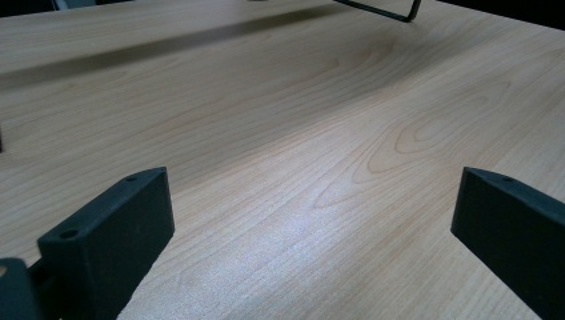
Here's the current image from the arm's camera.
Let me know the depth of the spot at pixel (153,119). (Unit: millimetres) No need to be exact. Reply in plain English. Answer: That's 153 mm.
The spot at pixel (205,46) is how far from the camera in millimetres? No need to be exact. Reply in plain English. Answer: Depth: 234 mm.
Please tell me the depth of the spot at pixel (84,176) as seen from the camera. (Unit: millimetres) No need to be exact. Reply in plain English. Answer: Depth: 120 mm.
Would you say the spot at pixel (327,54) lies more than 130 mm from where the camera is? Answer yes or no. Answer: Yes.
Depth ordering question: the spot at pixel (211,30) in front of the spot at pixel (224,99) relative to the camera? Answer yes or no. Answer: No.
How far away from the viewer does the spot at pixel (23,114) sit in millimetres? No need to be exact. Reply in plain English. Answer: Its depth is about 154 mm.
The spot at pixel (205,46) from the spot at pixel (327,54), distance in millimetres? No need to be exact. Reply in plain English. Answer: It comes to 98 mm.
